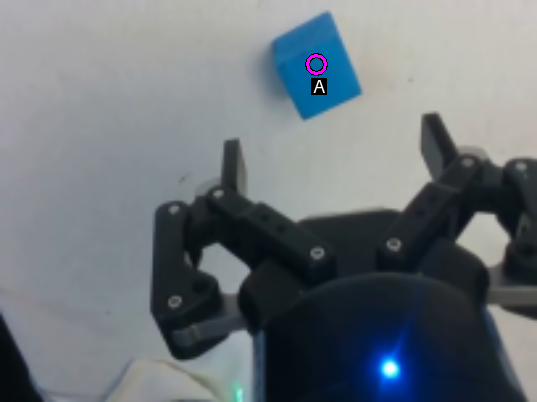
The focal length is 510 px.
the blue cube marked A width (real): 1.9 inches
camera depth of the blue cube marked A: 14.1 inches
